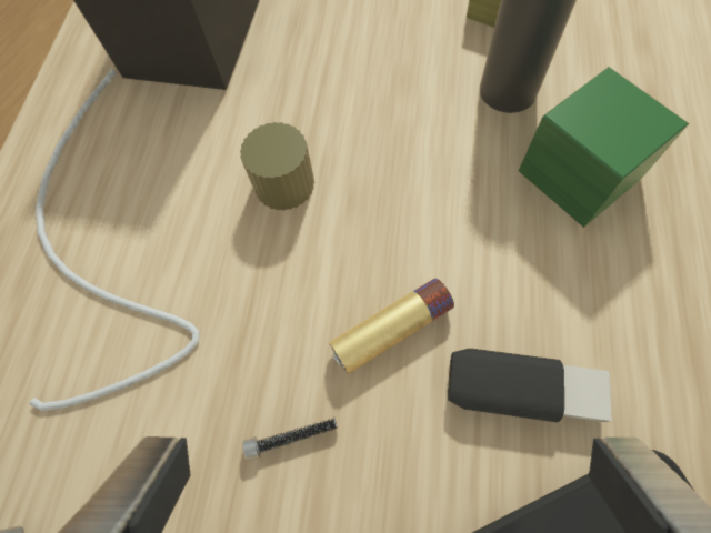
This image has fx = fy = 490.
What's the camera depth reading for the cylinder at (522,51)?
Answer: 20.8 cm
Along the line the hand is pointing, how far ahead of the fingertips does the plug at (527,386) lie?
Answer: 5.9 cm
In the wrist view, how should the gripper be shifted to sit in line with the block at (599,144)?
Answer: right by 8.3 cm and up by 7.0 cm
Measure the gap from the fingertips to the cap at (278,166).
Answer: 12.8 cm
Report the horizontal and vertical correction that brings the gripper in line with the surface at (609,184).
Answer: right by 8.7 cm and up by 5.5 cm
